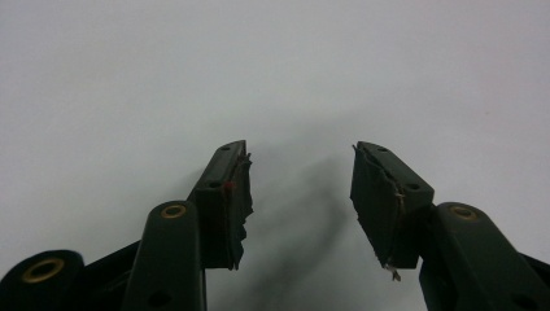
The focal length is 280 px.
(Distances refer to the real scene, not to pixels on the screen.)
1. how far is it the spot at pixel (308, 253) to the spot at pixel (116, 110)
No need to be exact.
11 cm
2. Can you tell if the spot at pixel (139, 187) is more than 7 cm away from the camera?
Yes
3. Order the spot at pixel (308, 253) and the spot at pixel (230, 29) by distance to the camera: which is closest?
The spot at pixel (308, 253)
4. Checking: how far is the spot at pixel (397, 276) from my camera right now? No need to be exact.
10 cm
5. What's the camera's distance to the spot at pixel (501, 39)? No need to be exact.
16 cm
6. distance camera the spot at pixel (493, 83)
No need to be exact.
14 cm
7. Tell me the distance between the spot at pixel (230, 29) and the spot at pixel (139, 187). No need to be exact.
10 cm
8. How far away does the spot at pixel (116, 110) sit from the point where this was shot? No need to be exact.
14 cm
